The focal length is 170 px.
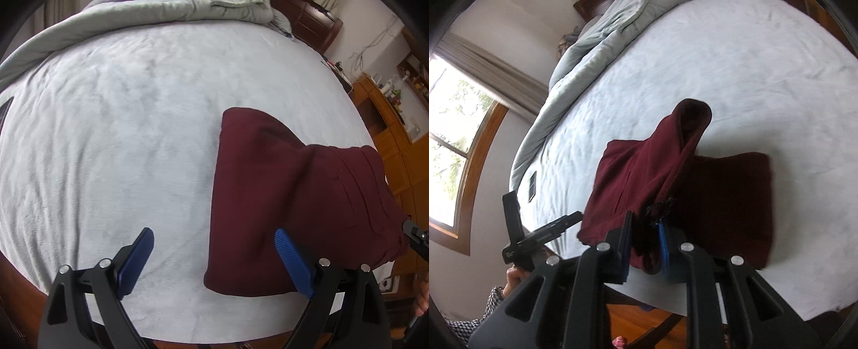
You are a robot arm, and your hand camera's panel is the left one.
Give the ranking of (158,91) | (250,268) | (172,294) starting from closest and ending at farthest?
(250,268)
(172,294)
(158,91)

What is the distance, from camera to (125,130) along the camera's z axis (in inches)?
7.96

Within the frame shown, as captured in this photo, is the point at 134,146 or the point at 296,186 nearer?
the point at 296,186

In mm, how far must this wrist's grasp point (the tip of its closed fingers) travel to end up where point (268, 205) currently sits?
52

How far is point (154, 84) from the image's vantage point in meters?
0.259

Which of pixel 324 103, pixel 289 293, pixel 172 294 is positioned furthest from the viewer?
pixel 324 103

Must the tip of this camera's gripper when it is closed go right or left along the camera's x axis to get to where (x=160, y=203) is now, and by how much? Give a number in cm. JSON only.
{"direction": "left", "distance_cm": 6.1}

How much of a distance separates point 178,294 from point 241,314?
87mm

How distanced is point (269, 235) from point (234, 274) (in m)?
0.046

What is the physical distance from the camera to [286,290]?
0.122 metres

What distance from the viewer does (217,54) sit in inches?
15.64

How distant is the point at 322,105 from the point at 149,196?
591 millimetres

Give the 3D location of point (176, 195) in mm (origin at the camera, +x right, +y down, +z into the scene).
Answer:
(-44, 15, 189)

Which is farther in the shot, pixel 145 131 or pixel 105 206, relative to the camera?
pixel 145 131

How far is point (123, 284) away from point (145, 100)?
0.875 feet

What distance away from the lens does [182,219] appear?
0.594 ft

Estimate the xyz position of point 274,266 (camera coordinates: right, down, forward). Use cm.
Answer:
(5.2, 7.2, 12.3)

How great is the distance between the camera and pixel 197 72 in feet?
1.047

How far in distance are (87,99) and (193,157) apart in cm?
22.6

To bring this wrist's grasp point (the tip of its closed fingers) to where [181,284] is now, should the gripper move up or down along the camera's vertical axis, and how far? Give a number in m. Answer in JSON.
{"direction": "down", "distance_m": 0.081}

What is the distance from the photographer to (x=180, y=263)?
165 mm

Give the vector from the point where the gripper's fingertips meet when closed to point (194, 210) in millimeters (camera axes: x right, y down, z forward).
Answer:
(-21, -3, 59)

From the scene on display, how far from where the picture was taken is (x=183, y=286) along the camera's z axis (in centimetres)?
16.0

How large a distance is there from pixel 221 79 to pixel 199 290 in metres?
0.408

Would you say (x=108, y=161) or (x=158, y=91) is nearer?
(x=108, y=161)

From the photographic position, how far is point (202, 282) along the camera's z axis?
6.50 inches

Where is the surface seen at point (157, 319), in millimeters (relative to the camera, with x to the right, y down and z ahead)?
(-66, 162, 137)
